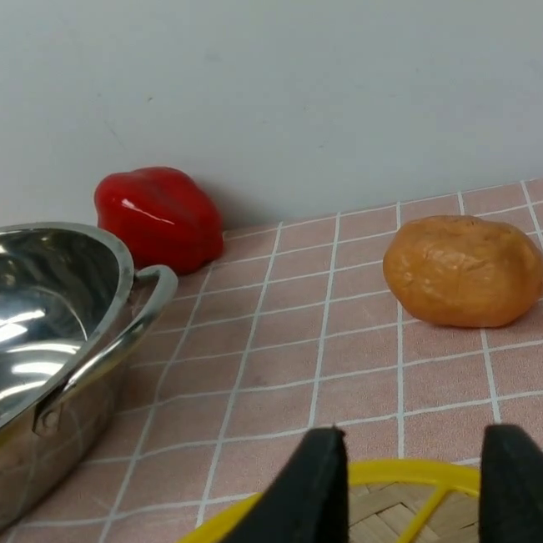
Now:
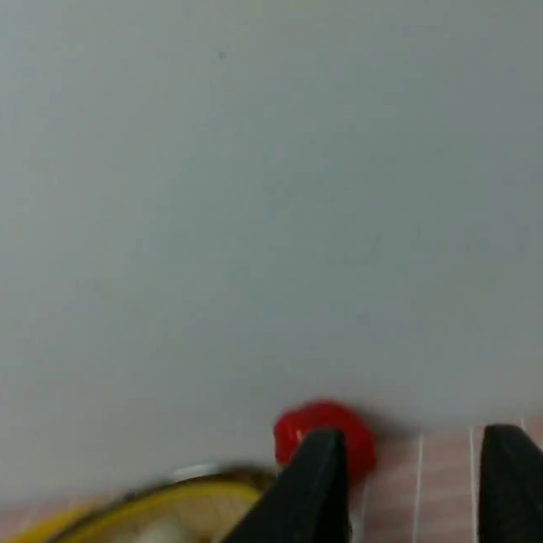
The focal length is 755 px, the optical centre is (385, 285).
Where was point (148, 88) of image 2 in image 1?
out of view
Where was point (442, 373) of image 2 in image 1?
[303, 137]
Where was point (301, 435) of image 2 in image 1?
[124, 203]
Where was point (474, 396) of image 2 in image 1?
[340, 170]
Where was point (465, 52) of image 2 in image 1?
out of view
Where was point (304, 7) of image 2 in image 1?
out of view
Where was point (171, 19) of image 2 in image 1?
out of view
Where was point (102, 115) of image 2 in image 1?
out of view
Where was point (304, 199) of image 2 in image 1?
out of view
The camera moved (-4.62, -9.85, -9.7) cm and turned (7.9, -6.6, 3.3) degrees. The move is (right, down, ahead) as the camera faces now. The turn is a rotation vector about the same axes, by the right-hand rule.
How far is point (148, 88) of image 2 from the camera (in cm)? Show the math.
Match in image 1: out of view, so can't triangulate
Depth ≈ 52.3 cm
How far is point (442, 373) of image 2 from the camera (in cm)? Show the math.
Match in image 1: (303, 137)
Lens distortion: small
Without the rotation = (303, 137) rotated by (-7.9, 6.6, -3.3) degrees = (386, 246)
Shift in y = 246 - 373 = -127 px
Pixels from centre = 246 - 285 = -39 px
Depth = (focal length * move down - pixels from centre * move ahead) / shift = (755 * (-9.85) - (-39) * (-9.7)) / (-127) = (-7436.75 - 378.3) / (-127) = -7815.05 / (-127) = 61.5 cm
